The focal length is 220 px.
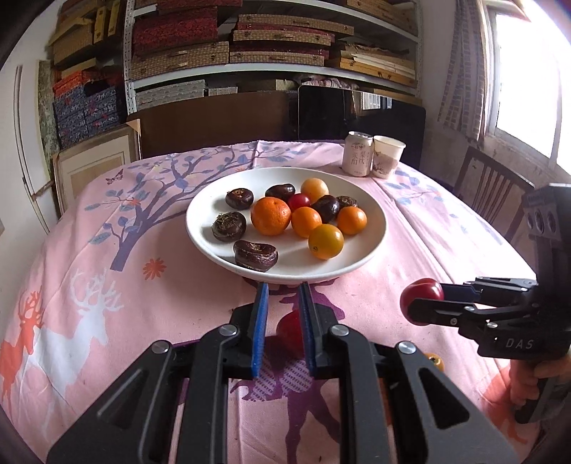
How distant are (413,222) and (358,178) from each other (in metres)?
0.165

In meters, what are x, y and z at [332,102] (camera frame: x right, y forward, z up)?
(0.269, 1.014, 0.719)

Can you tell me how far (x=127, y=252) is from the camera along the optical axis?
240 mm

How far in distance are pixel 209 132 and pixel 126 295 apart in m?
1.048

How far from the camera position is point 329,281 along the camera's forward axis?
22.2 centimetres

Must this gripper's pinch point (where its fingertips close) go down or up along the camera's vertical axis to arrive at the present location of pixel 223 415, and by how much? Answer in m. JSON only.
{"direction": "down", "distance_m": 0.017}

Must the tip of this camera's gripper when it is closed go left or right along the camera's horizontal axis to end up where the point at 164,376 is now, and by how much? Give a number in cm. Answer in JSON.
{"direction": "left", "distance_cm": 3.8}

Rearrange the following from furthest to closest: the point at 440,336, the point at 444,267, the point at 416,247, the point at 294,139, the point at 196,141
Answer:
the point at 294,139 → the point at 196,141 → the point at 416,247 → the point at 444,267 → the point at 440,336

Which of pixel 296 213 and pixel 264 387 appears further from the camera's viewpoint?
pixel 296 213

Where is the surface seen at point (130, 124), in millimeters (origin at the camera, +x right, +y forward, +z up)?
(-779, 819, 567)

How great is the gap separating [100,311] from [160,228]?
0.487 ft

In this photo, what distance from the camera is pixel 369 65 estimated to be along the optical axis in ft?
3.119

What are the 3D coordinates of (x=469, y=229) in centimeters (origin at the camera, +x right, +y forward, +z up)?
(33.7, 28.7, 0.9)

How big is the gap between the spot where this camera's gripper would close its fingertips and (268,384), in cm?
8.0

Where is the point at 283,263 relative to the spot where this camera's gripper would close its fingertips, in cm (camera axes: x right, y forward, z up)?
(0.2, 9.9, 0.5)

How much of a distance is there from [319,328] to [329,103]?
1218 mm

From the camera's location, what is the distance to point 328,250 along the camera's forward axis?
0.709ft

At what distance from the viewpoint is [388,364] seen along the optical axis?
0.214ft

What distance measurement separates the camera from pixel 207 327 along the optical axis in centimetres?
17.5

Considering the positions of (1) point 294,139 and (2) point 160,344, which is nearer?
(2) point 160,344

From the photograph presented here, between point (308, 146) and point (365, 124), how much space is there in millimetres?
799

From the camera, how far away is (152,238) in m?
0.264

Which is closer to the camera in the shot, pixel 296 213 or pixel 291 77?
pixel 296 213

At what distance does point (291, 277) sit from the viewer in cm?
17.6

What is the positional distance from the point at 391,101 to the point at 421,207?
114.5 centimetres

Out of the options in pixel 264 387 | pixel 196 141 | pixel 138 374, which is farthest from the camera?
pixel 196 141

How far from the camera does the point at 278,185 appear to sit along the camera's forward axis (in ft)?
0.976
